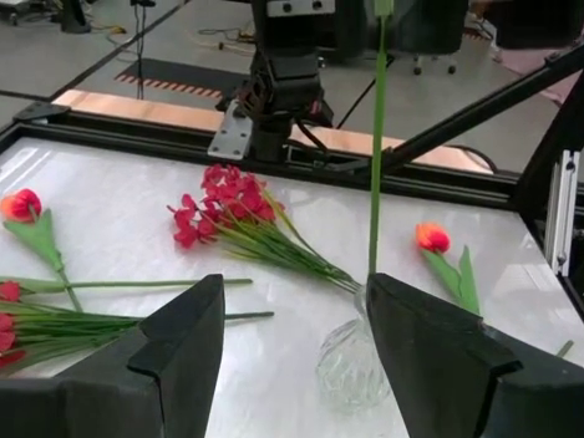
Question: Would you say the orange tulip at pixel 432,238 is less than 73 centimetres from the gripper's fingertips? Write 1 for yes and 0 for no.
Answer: 1

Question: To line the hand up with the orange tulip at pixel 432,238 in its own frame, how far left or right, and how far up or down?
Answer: 19.0 centimetres right; 11.4 centimetres down

